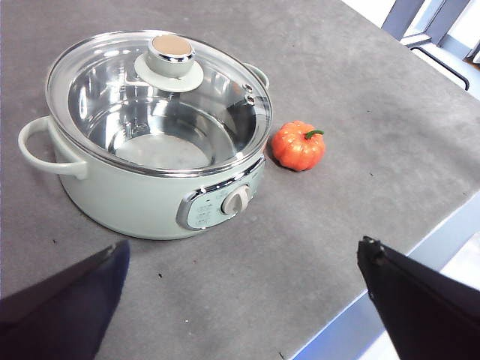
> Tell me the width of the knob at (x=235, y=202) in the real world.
1.5 inches.
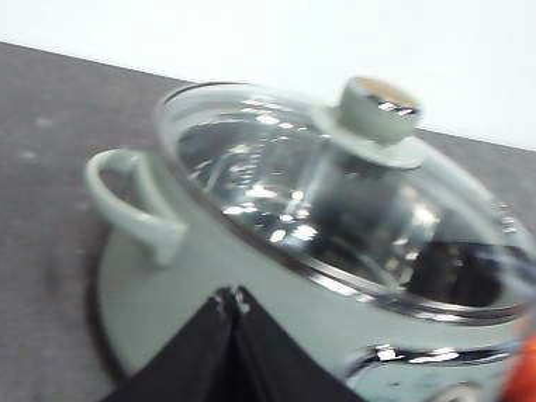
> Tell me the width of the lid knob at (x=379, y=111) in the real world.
1.7 inches.
